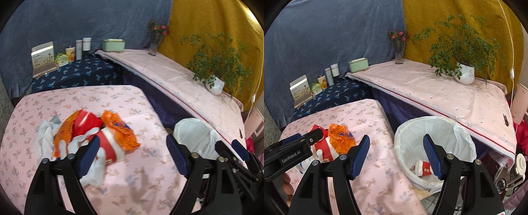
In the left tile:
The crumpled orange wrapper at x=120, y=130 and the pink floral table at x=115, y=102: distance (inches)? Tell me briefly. 6.9 inches
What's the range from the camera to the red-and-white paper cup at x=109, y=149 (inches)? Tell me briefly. Maybe 8.1 inches.
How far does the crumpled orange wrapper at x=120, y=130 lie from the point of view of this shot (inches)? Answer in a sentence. That's 8.9 inches.
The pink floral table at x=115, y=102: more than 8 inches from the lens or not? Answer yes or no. Yes
